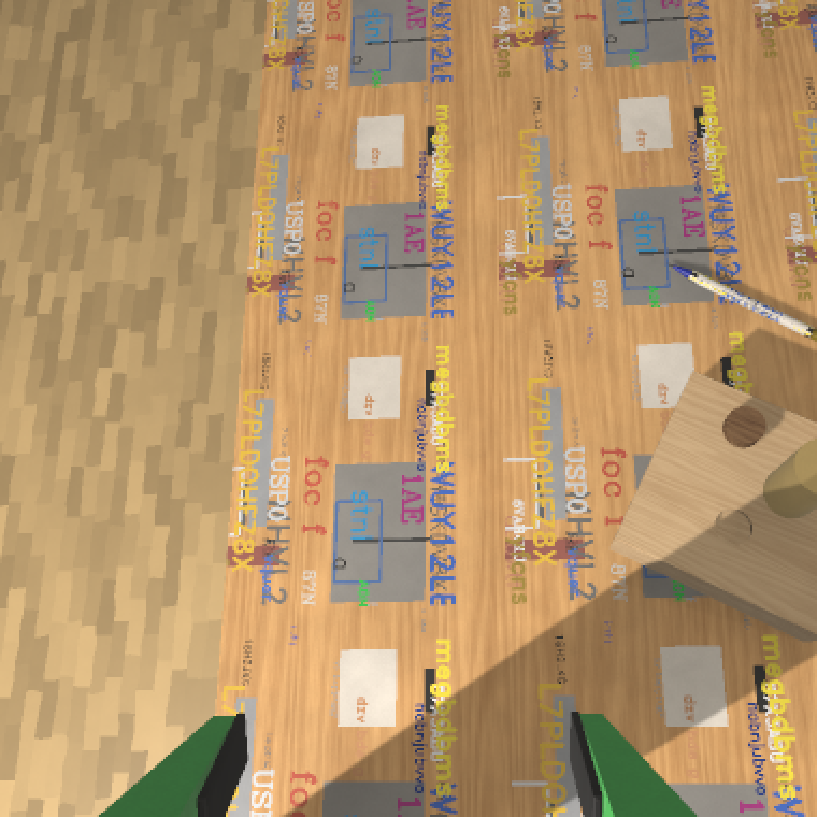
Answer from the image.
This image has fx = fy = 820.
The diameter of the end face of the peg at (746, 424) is 1.0 inches.
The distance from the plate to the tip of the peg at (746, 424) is 0.4 inches.
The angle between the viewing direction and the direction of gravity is 20°.
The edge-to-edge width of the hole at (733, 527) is 0.9 inches.
